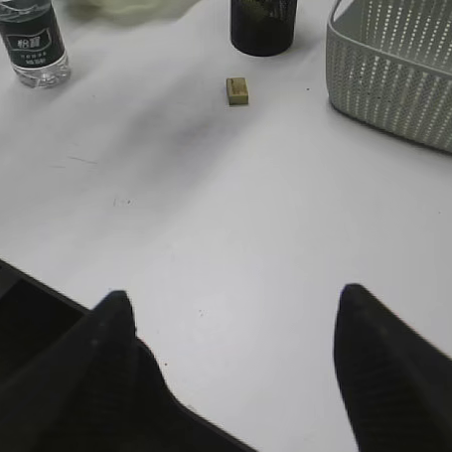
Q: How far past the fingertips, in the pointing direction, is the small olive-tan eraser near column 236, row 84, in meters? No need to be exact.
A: 0.44 m
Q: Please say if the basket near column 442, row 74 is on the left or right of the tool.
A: right
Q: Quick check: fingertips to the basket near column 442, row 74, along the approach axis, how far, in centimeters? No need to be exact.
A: 32 cm
